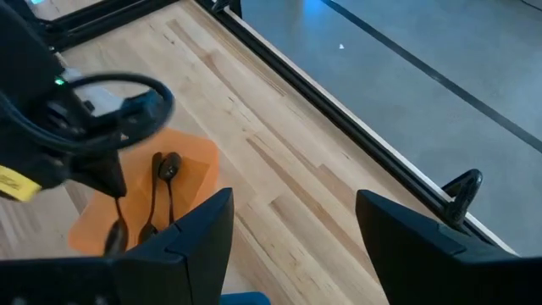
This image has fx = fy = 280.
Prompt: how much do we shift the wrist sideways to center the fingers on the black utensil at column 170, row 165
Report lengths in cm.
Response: left: 17.6

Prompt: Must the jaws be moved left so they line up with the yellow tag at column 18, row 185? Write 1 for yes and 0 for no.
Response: 1

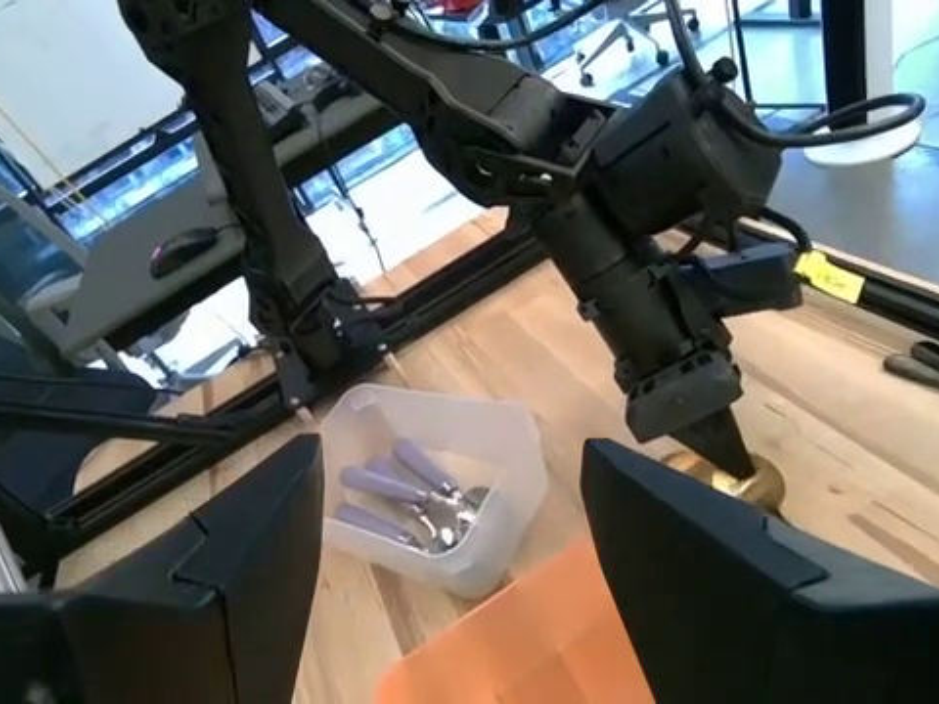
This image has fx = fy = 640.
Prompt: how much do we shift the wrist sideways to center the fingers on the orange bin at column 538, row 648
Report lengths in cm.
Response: right: 6.5

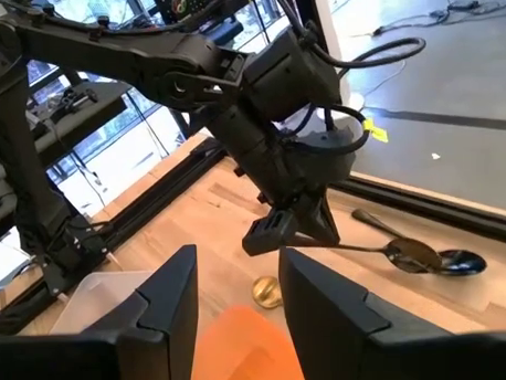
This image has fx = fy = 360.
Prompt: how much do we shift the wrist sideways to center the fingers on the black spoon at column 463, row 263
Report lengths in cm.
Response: right: 24.0

